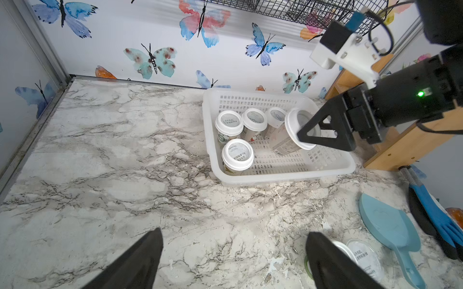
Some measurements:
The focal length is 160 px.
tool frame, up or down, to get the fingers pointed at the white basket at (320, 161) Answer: Down
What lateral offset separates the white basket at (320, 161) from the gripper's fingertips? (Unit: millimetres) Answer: Right by 234 mm
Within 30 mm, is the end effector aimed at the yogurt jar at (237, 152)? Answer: No
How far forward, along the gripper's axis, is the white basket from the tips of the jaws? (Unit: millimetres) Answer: ~309 mm
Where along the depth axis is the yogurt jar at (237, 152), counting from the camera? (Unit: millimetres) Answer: ~346 mm
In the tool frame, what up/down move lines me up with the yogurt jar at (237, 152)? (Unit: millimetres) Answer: Down by 77 mm
